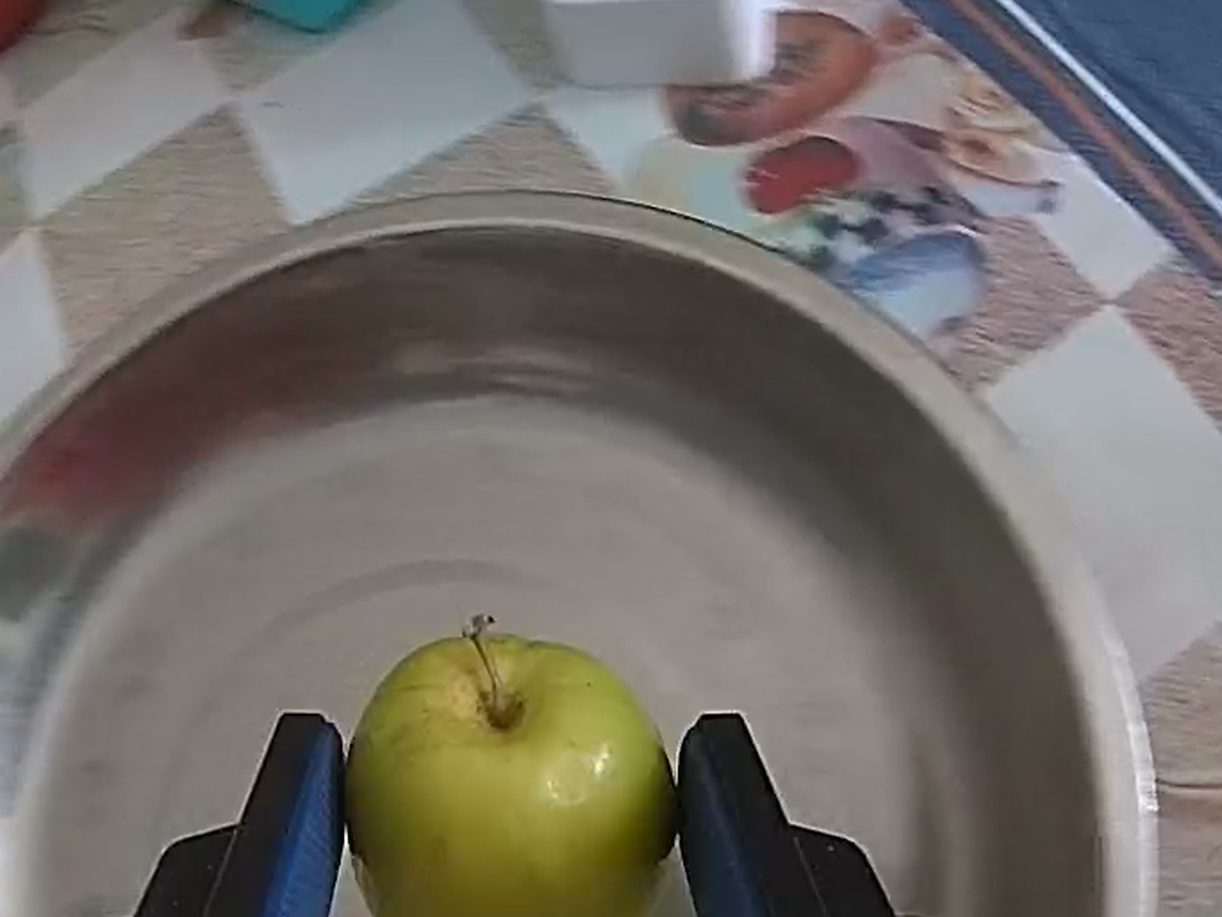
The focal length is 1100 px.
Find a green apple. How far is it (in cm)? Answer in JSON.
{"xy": [509, 809], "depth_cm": 10.3}
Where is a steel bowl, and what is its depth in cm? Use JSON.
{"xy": [329, 382], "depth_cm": 22.4}
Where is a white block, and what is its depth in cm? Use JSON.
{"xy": [660, 24], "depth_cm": 23.0}
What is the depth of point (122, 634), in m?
0.23
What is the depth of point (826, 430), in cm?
18.0
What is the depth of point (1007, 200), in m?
0.21
